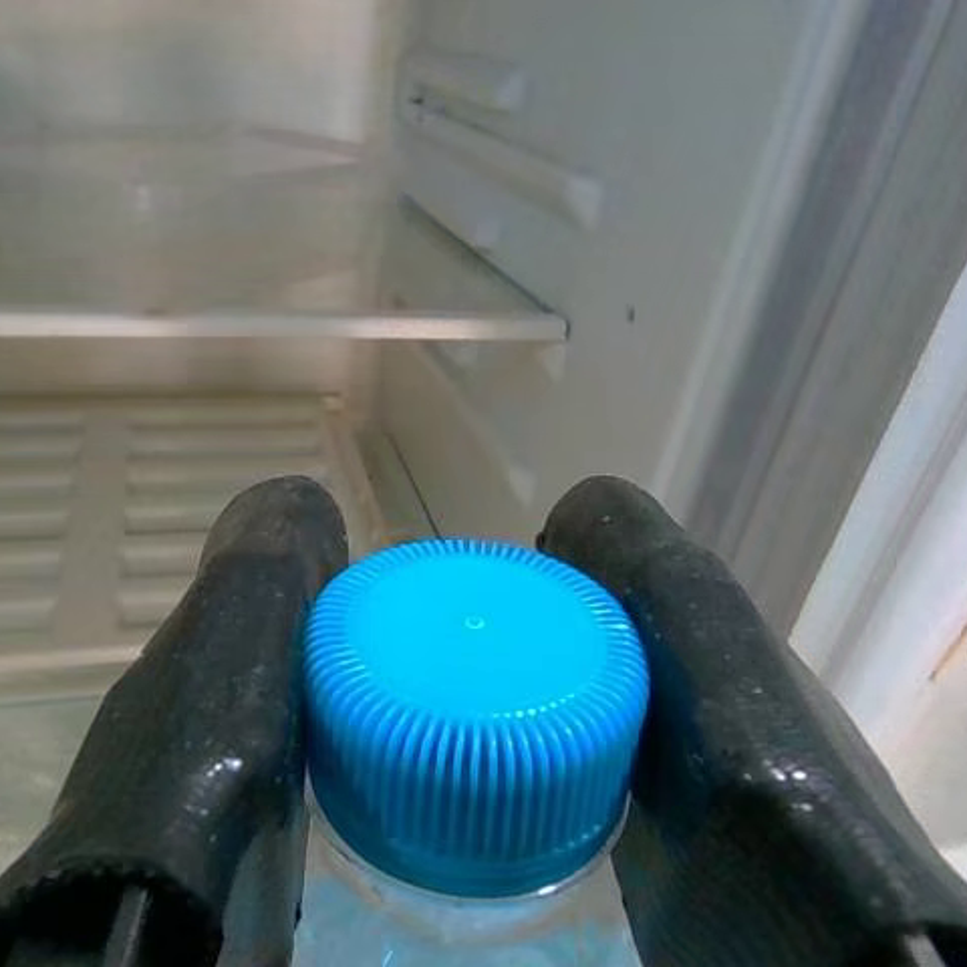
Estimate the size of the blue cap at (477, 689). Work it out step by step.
Real size: about 3.2 cm
Opposite edges: (477, 540), (477, 895)
Apparent size = 895 - 540 = 355 px
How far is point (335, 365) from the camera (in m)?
0.607
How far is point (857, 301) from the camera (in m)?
0.202
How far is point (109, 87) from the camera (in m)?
0.480
